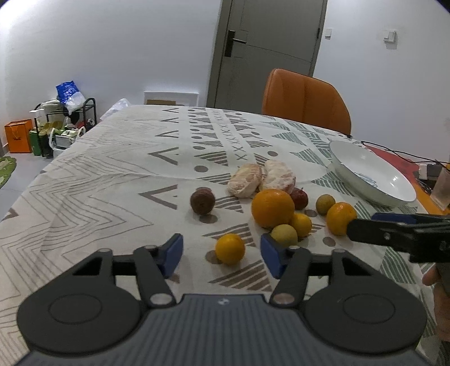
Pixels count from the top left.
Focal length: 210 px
- the dark round fruit located at (202, 200) real width: 2.5 centimetres
- the dark round fruit located at (202, 200) depth estimate: 20.5 centimetres
- the small orange located at (230, 248) width across: 2.5 centimetres
- the small red fruit located at (299, 198) distance from viewpoint: 23.7 centimetres
- which farther the cluttered rack vs the orange chair: The cluttered rack
- farther object (the small orange located at (230, 248) | the medium orange located at (339, 218)): The medium orange
